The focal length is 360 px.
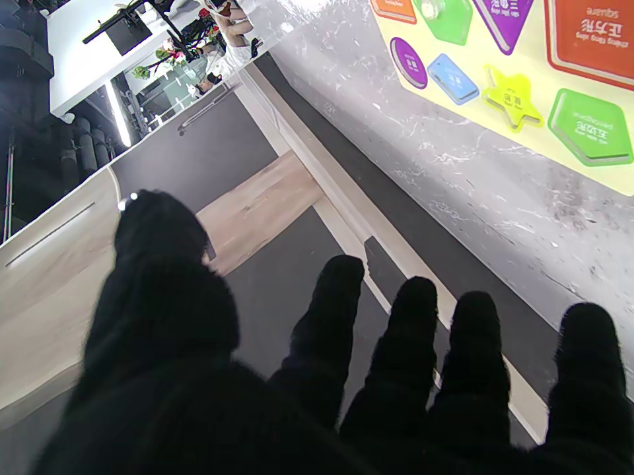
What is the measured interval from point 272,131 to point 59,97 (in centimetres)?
317.1

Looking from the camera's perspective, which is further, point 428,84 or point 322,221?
point 322,221

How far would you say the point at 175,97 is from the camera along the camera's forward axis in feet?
12.71

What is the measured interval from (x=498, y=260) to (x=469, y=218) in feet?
0.25

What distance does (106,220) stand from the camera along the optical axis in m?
0.92

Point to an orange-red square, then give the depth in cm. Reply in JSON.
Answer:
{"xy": [605, 33], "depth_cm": 13.7}

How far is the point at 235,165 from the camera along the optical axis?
0.91m

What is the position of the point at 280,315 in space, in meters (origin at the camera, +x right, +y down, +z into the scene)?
(-0.063, 0.139, 0.653)

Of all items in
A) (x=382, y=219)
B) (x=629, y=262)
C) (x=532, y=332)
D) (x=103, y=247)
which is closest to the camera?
(x=629, y=262)

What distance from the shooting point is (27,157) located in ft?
9.03

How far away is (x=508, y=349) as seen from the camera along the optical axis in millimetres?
473

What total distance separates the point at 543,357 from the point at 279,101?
0.82 m

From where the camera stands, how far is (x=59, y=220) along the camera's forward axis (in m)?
1.00

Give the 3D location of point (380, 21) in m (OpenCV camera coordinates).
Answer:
(0.054, -0.180, 0.294)

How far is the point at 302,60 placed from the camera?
627mm

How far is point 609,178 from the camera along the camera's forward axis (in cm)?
18.8

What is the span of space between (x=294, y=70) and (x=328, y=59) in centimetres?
27.3
